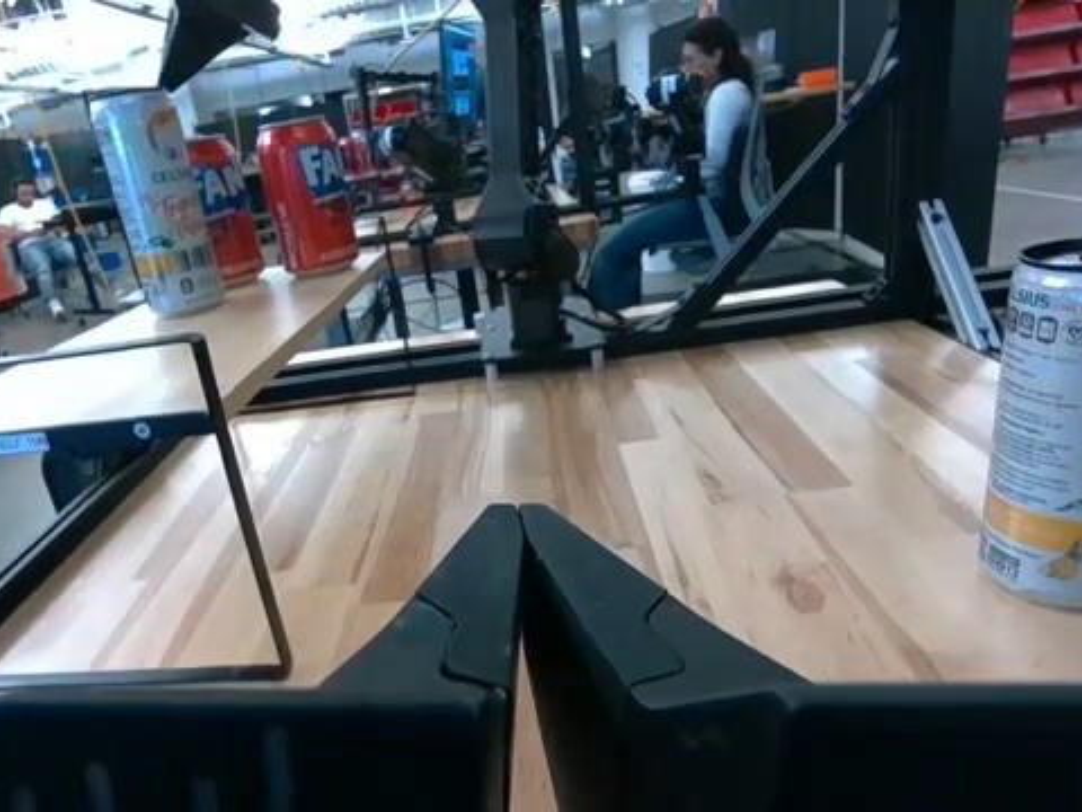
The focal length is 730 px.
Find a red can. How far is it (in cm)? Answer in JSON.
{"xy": [303, 172], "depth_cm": 58.0}
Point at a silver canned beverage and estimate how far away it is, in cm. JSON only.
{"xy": [131, 116], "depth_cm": 49.4}
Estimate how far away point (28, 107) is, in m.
4.017
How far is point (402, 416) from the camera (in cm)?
69.4
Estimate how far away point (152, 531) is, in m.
0.549
